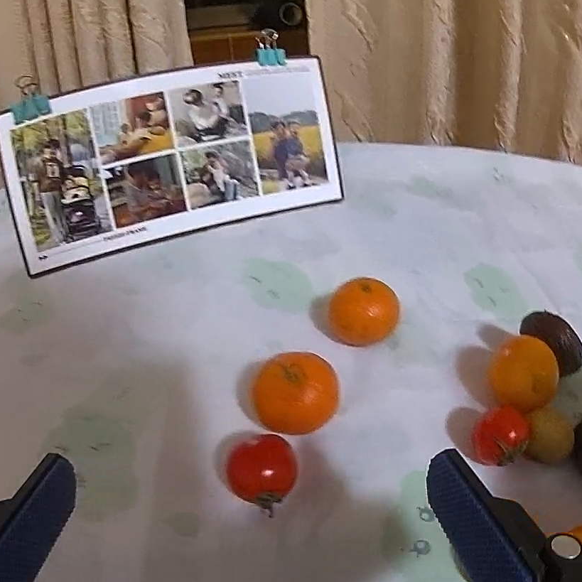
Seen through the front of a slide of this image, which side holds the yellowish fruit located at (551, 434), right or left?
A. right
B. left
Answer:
A
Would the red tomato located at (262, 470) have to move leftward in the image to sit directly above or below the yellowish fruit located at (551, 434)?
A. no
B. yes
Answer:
A
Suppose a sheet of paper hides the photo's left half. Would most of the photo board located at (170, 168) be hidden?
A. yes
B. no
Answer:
A
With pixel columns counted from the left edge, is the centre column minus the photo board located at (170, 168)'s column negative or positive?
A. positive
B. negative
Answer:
A
